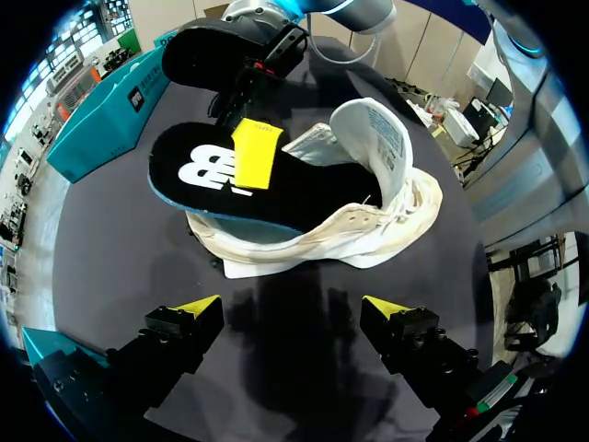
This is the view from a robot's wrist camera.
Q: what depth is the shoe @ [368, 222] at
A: Around 0.130m
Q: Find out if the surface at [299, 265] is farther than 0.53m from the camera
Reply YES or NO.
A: NO
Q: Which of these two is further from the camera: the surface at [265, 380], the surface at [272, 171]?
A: The surface at [265, 380]
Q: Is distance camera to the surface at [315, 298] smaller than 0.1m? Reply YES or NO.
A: NO
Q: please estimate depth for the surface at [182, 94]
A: Around 0.356m
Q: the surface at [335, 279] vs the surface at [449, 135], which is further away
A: The surface at [449, 135]
